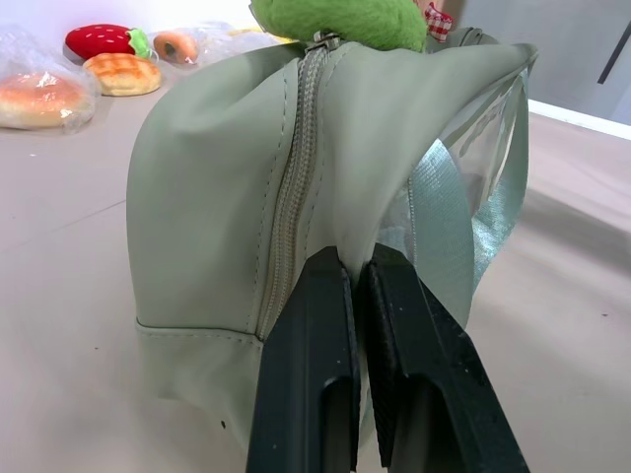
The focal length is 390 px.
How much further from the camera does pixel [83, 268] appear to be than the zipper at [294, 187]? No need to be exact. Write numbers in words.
thirteen centimetres
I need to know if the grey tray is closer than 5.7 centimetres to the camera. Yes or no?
grey tray not found
